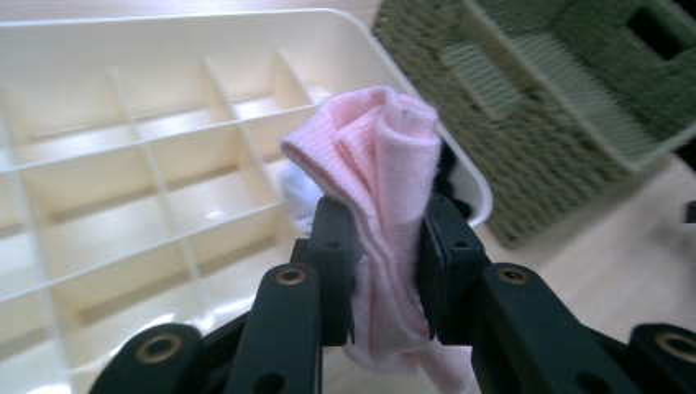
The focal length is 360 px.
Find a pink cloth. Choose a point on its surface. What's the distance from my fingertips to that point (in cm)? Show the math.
Where the fingertips would meet: at (378, 220), depth ≈ 11.4 cm
Pink cloth: at (363, 146), depth ≈ 8.6 cm
Forward = object depth − fingertip depth = 8.6 − 11.4 = -2.8 cm
Right of the fingertips ≈ -0.6 cm
Down from the fingertips ≈ -2.0 cm
Straight-line distance = √(forward² + right² + down²) = √((-2.8)² + (-0.6)² + (-2.0)²) = 3.5 cm
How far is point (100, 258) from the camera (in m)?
0.205
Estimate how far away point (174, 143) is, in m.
0.213
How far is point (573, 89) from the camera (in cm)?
49.3
